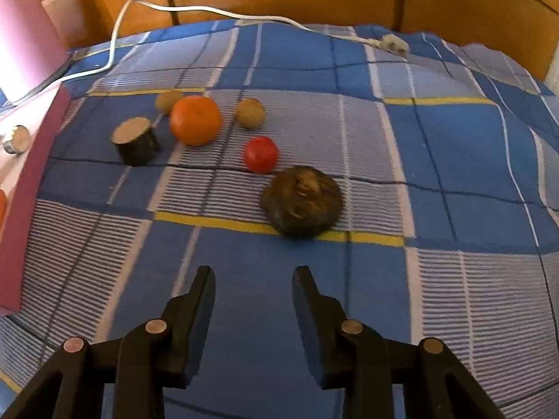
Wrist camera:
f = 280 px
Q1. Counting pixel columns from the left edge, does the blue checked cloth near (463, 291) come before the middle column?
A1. no

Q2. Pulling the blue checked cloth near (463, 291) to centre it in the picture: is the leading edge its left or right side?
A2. left

